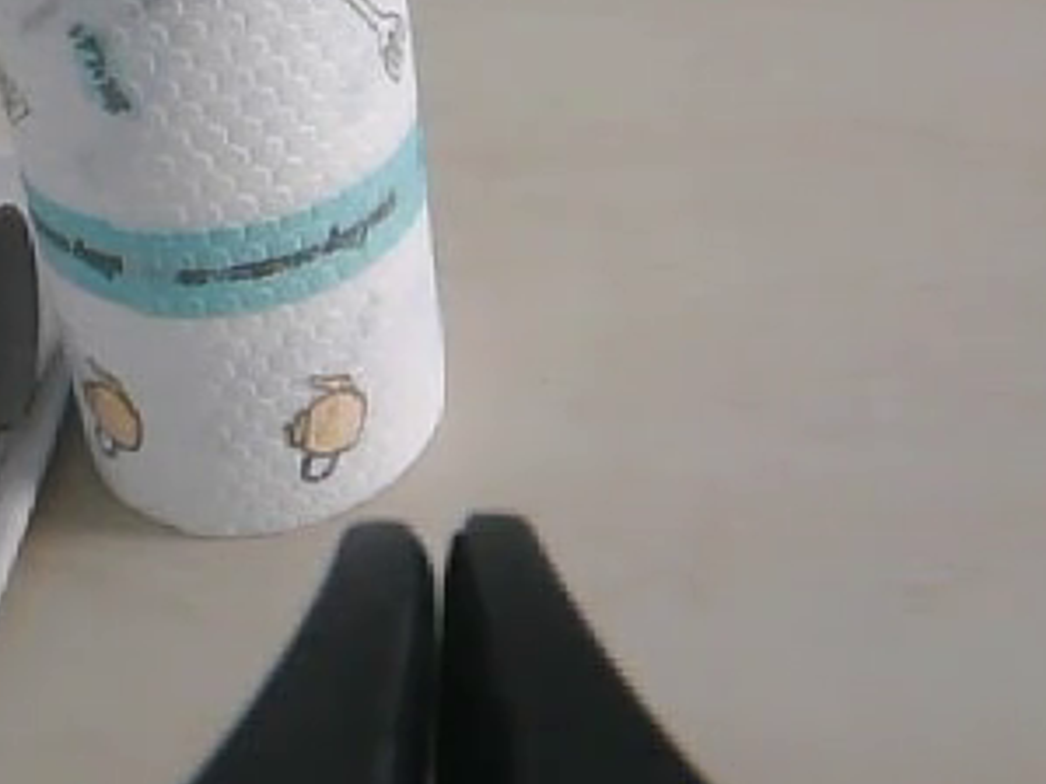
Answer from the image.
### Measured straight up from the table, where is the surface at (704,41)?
0 millimetres

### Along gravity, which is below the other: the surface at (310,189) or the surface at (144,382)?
the surface at (144,382)

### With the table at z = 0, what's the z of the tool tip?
168 millimetres

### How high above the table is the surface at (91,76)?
111 millimetres

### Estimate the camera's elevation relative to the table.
262 millimetres

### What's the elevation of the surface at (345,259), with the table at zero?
63 millimetres

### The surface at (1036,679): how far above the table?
0 millimetres

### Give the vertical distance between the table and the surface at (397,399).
21 millimetres

